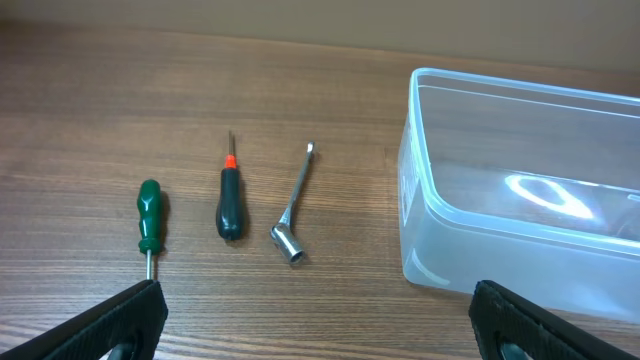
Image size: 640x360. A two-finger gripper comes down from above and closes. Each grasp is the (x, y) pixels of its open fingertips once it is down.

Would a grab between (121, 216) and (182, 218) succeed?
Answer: Yes

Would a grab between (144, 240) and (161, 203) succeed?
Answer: No

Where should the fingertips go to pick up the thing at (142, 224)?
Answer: [[127, 226], [177, 215]]

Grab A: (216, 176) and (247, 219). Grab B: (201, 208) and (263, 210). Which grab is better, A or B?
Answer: B

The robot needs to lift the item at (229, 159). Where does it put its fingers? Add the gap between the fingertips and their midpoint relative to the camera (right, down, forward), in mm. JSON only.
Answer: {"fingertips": [[209, 199], [253, 197]], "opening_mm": 39, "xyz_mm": [-81, 15, 294]}

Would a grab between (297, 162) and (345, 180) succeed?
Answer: No

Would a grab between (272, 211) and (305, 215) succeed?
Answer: Yes

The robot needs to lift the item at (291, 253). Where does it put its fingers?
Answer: [[260, 214], [317, 235]]

